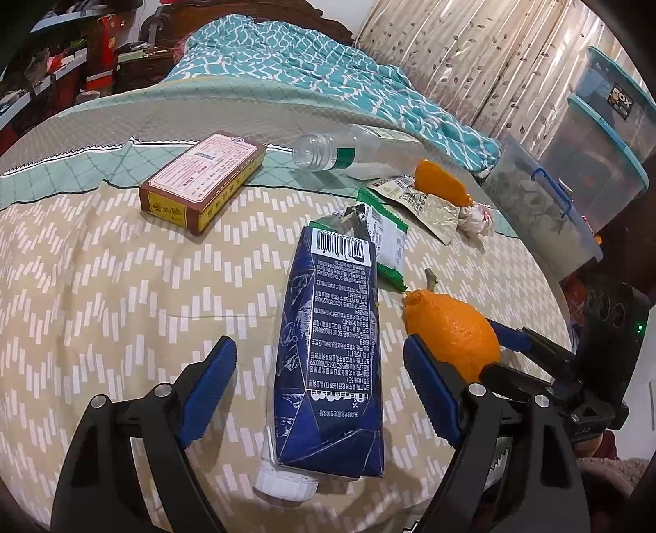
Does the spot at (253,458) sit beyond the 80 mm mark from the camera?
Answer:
yep
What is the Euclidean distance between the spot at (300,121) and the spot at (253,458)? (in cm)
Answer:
about 44.0 cm
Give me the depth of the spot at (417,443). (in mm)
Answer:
about 131 mm
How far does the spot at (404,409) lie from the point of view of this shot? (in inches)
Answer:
about 5.7 in
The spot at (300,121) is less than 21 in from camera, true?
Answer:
yep
